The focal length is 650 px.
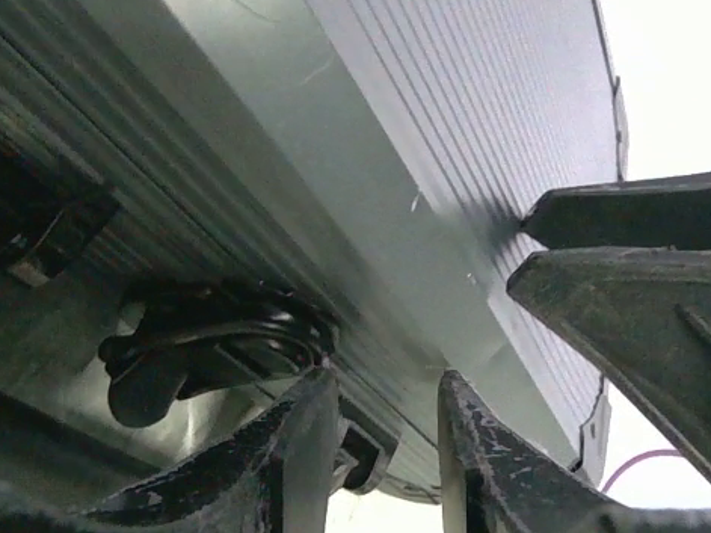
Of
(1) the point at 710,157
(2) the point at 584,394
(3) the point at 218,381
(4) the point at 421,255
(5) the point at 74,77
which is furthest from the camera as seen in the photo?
(1) the point at 710,157

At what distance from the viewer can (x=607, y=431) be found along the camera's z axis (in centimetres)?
24.6

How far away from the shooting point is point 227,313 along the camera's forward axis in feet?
0.449

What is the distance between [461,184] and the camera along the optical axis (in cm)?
13.5

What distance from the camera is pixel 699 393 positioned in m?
0.136

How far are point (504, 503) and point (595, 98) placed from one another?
9.16 inches

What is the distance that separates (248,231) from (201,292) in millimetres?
28

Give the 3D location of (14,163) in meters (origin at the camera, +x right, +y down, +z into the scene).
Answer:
(-0.054, -0.016, 0.109)

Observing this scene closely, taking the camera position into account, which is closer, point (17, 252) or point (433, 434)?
point (17, 252)

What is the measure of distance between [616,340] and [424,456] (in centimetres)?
9.4

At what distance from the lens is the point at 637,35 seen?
537 mm

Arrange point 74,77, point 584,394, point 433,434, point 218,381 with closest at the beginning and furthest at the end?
point 74,77, point 218,381, point 433,434, point 584,394

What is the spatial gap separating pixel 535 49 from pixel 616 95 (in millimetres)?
131

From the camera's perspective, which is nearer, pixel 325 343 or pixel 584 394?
pixel 325 343

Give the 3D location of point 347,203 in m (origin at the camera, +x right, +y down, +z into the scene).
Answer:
(-0.001, -0.010, 0.107)

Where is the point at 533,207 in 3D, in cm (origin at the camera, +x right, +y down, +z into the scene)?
(4.8, -1.6, 17.1)

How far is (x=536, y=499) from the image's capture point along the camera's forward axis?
2.87 inches

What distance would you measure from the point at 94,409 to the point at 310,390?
0.066 m

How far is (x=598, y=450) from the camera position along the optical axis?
0.764 feet

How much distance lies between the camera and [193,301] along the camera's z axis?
0.141m

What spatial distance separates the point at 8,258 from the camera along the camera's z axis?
0.111 m

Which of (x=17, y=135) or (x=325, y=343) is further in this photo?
(x=325, y=343)
